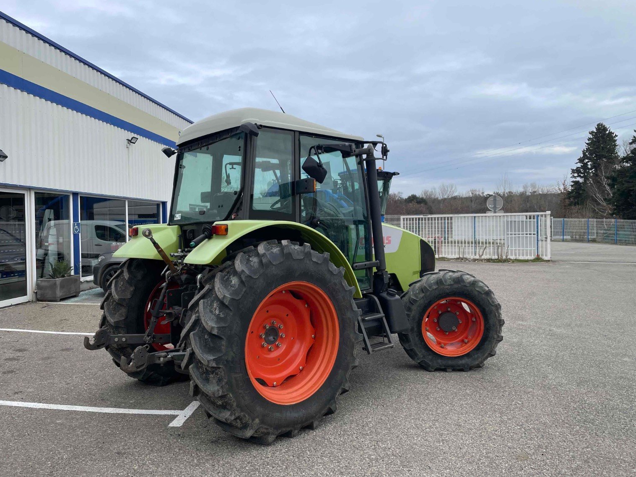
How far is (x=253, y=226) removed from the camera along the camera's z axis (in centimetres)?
313

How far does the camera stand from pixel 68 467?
8.75 feet

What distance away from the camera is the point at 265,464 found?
271cm

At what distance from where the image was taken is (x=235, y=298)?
2.84 metres

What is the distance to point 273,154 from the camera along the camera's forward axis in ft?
12.0

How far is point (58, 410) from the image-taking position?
3583mm

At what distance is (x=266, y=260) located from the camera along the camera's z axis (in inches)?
119

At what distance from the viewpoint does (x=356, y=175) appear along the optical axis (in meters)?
4.27

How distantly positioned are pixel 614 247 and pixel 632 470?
28.6 metres

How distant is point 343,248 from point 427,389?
148 cm

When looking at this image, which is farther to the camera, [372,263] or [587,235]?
[587,235]

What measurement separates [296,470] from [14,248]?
27.3 ft

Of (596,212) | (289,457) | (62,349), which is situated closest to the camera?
(289,457)

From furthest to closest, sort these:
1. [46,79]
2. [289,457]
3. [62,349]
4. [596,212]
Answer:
[596,212] > [46,79] > [62,349] > [289,457]

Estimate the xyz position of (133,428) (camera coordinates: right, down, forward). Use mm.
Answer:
(-1358, 1403, 3220)

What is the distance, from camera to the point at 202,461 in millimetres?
2737

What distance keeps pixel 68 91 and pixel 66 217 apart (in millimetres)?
2867

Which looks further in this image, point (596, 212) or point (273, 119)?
point (596, 212)

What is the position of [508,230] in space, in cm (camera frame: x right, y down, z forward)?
(739, -32, 1696)

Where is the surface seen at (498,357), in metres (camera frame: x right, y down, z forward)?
(2.04, 1.35, 4.94)

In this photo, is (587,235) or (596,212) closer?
(587,235)

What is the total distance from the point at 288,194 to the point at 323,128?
76 cm

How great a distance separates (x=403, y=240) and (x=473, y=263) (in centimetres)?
1256
